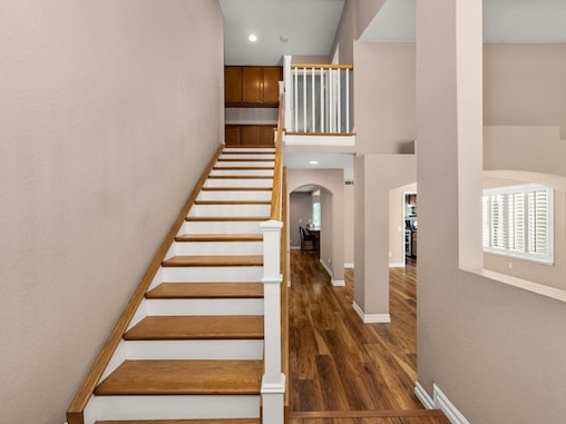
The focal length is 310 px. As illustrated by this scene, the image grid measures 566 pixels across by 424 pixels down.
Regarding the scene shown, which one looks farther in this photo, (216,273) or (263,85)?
(263,85)

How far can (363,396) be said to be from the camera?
2448 millimetres

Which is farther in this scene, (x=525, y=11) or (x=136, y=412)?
(x=525, y=11)

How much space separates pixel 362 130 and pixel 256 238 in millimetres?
2552

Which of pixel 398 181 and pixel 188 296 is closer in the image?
pixel 188 296

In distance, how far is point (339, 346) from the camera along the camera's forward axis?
347cm

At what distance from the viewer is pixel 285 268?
265 centimetres

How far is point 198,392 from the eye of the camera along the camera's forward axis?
1.69 meters

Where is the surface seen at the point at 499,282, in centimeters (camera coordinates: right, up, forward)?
(101, -33, 142)

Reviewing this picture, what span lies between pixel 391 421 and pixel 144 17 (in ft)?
10.8

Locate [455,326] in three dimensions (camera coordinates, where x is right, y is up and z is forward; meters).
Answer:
(1.00, -0.67, 1.77)

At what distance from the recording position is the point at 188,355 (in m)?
2.01

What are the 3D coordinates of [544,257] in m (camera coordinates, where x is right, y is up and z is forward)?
(4.27, -0.75, 4.97)

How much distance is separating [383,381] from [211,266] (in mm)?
1806

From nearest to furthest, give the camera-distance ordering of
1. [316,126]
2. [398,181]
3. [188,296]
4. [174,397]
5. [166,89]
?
[174,397]
[188,296]
[166,89]
[398,181]
[316,126]

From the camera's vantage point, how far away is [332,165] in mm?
6122

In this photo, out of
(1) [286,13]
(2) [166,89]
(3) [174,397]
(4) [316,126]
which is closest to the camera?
(3) [174,397]

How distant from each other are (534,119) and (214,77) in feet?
14.8

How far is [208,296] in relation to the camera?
2.28 m

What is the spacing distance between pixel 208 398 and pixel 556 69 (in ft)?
18.1

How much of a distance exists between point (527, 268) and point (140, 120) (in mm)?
6346

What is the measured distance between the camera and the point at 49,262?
1.48m

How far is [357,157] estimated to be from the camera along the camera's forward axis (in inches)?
182
